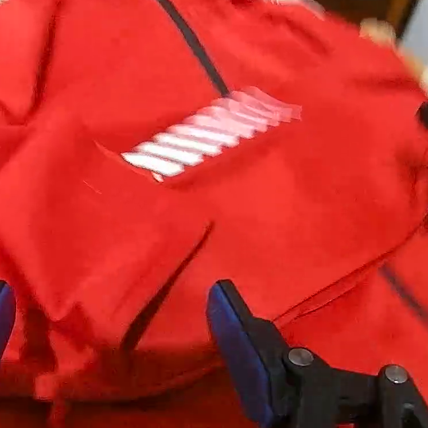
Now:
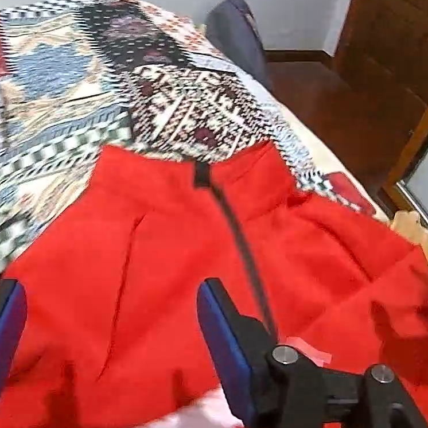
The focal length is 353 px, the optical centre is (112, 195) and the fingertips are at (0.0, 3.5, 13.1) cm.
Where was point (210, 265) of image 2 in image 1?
[146, 38]
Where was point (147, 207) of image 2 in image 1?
[74, 0]
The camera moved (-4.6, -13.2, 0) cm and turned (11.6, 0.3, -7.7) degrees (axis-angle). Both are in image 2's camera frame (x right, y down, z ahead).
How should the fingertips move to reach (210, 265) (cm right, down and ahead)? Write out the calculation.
Same point in image 1: (146, 38)
Lens distortion: too large to triangulate
Estimated depth ≈ 29.2 cm
Right of the camera ≈ 8.5 cm
Down from the camera ≈ 6.1 cm
From the fingertips = (right, down, depth) - fingertips = (8.5, 6.1, 29.2) - (0.0, 3.5, 13.1) = (8.5, 2.6, 16.1) cm
Would closing now pinch that exact spot? no
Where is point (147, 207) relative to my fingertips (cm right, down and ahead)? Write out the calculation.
Same point in image 1: (74, 0)
Lens distortion: too large to triangulate
Estimated depth ≈ 30.2 cm
Right of the camera = (x - centre x) · depth / focal length = (147 - 112) · 30.2 / 353 = 3.0 cm
Down from the camera = (y - centre y) · depth / focal length = (207 - 195) · 30.2 / 353 = 1.0 cm
From the fingertips = (right, down, depth) - fingertips = (3.0, 1.0, 30.2) - (0.0, 3.5, 13.1) = (3.0, -2.5, 17.1) cm
Would closing now pinch that exact spot? no
